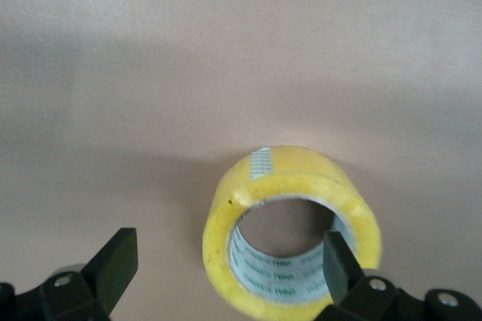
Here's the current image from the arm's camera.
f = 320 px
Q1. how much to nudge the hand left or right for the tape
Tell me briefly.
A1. Should be 26 millimeters to the right.

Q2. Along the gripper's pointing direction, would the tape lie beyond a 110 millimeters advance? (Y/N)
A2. N

